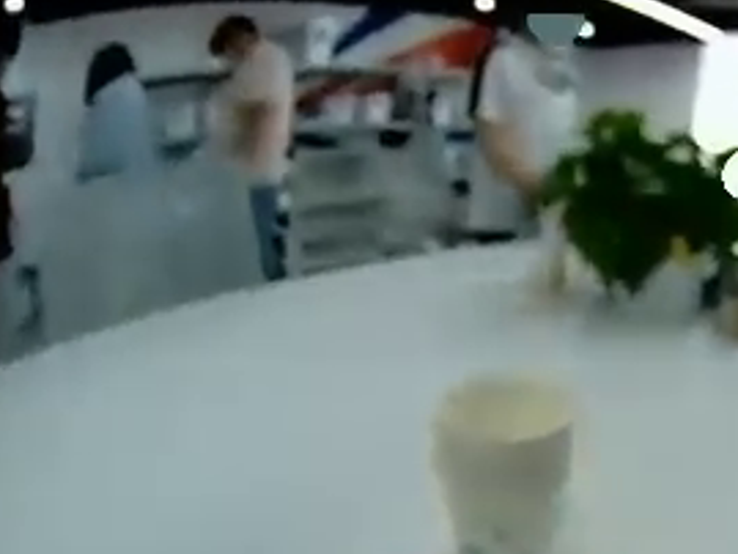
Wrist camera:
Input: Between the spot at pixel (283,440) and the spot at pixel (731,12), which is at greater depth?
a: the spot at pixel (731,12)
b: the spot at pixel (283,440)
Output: a
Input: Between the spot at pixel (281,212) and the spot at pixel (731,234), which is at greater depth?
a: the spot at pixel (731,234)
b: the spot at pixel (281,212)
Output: b
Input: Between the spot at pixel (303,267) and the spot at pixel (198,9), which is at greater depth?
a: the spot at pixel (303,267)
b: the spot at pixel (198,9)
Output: b
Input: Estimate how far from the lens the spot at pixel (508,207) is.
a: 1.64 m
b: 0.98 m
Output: a
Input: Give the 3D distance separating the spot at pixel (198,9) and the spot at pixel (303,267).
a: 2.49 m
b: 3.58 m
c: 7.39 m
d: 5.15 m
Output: b
